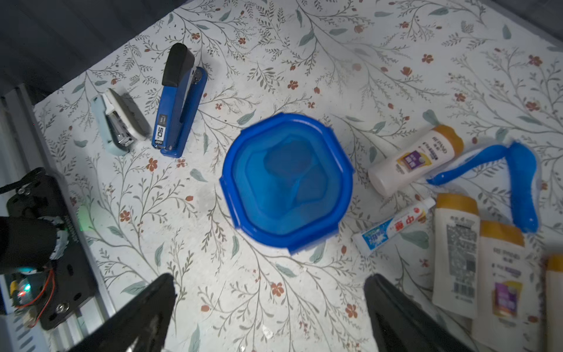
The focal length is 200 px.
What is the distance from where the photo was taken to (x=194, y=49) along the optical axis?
35.5 cm

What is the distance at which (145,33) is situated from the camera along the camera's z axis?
0.38m

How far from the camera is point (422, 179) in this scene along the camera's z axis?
26.4cm

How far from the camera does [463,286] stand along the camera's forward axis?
0.678ft

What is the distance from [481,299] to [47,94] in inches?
30.17

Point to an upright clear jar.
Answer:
(286, 179)

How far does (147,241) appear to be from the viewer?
272mm

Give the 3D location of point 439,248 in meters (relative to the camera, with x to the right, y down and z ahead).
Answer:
(0.194, 0.081, 0.228)

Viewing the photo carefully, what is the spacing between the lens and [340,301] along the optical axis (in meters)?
0.23

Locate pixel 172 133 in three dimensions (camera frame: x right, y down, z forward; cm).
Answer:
(-14.3, -5.3, 28.2)

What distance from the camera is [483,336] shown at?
20.1cm

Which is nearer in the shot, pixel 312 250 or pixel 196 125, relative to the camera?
pixel 312 250

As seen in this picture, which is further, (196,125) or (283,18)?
(283,18)

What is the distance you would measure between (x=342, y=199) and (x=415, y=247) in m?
0.19

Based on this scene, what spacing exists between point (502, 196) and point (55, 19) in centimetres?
73.8

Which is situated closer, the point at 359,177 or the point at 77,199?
the point at 359,177

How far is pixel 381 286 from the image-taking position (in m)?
0.08

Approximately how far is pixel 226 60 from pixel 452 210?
38.3 cm
